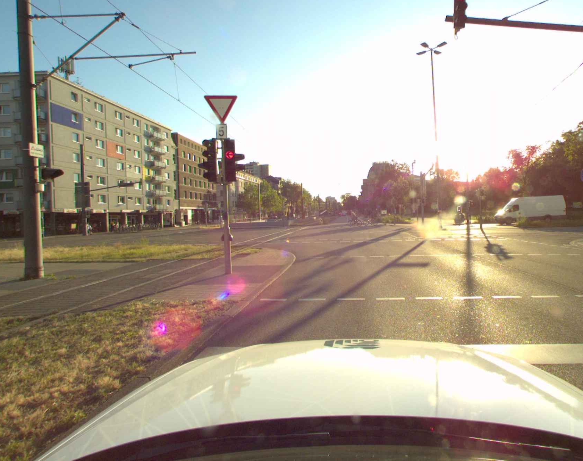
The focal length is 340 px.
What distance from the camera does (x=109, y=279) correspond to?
9957 millimetres

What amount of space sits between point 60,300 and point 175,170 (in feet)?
248

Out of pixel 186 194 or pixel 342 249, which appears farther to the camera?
pixel 186 194

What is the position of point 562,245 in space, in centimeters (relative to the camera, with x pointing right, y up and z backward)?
(1197, -70, -1316)

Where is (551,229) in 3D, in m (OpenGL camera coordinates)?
(17.89, -0.03, -20.55)

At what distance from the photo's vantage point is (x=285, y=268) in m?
9.68

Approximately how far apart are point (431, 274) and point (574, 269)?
381 cm

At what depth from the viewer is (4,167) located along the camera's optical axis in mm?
49650

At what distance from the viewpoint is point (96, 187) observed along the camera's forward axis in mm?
56232

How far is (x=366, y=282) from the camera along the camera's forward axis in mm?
7397

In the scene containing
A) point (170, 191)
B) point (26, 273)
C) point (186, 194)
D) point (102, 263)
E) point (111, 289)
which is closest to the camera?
point (111, 289)

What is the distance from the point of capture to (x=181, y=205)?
80768 millimetres

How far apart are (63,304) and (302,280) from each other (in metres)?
4.49

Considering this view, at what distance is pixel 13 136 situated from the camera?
162 feet

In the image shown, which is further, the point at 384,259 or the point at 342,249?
the point at 342,249

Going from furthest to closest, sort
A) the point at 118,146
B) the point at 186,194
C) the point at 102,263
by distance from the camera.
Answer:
the point at 186,194, the point at 118,146, the point at 102,263

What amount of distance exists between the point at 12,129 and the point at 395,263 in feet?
186

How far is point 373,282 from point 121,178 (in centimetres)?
6283

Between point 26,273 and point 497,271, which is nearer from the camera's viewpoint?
point 497,271

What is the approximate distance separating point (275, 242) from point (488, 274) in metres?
12.8

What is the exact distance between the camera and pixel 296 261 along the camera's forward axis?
11.1 metres

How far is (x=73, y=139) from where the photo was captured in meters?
52.5

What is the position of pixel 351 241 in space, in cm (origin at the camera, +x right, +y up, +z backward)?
(338, -57, -1830)
